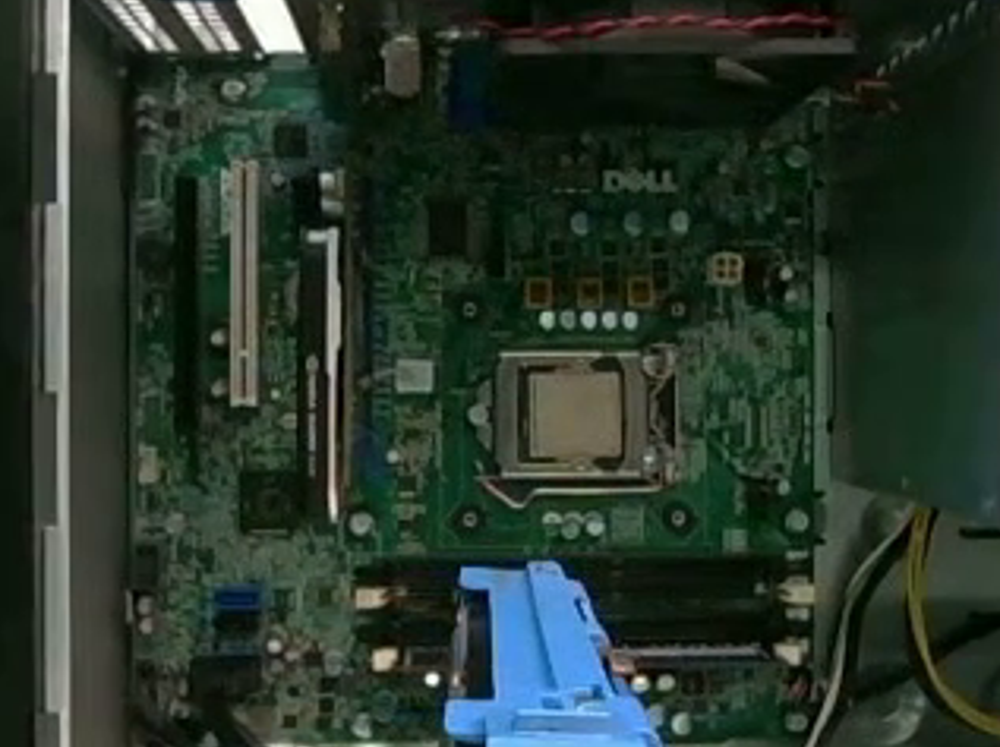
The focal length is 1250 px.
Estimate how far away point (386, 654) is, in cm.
43.0
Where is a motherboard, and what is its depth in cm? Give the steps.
Location: (449, 332)
Edges: (134, 393), (815, 393)
Size in the image = 815 - 134 = 681 px
True size: about 24.4 cm
Distance = focal length * true size / size in the image = 1250 * 24.4 / 681 = 44.8 cm
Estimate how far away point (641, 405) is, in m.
0.44
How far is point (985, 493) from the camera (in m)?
0.33
